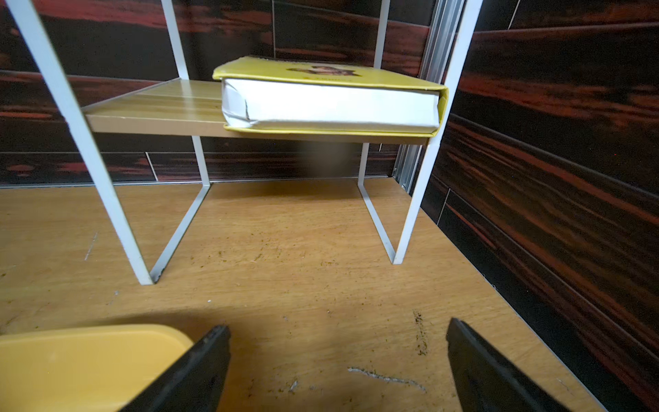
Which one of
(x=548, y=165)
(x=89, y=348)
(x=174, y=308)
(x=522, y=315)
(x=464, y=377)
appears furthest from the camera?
(x=522, y=315)

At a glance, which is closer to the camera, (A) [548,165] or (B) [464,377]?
(B) [464,377]

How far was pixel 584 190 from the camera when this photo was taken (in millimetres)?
233

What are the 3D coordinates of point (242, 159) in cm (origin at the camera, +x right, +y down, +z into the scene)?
(-17.8, -8.2, 45.1)

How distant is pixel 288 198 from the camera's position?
1.350ft

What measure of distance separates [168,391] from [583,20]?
15.86 inches

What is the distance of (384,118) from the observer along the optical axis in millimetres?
176

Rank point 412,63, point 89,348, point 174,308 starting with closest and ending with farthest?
point 89,348 < point 174,308 < point 412,63

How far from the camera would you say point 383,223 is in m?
0.374

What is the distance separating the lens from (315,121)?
16.6 centimetres

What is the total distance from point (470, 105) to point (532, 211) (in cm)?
17.8

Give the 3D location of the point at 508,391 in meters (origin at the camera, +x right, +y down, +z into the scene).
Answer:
(0.048, 0.048, 0.063)

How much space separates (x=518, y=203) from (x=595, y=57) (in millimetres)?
154

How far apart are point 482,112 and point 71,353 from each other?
49.1 cm

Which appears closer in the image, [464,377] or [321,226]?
[464,377]

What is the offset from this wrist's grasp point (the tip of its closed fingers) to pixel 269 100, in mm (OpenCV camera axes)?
(-44, -115, 60)

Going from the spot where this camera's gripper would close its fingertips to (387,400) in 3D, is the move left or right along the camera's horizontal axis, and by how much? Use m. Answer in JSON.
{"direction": "right", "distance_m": 0.042}

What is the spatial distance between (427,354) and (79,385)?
0.894ft

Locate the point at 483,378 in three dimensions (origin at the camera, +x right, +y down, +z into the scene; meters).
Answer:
(0.048, 0.053, 0.074)

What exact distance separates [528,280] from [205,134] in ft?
1.287

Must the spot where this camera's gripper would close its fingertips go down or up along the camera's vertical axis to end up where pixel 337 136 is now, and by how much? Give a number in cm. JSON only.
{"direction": "up", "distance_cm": 10.0}

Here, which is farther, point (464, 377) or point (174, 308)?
point (174, 308)

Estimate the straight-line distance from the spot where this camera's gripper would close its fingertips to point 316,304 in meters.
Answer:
0.161

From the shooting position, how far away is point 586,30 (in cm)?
22.6

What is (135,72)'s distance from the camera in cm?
34.9

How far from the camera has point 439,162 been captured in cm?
44.2

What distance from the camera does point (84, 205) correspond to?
1.131 feet
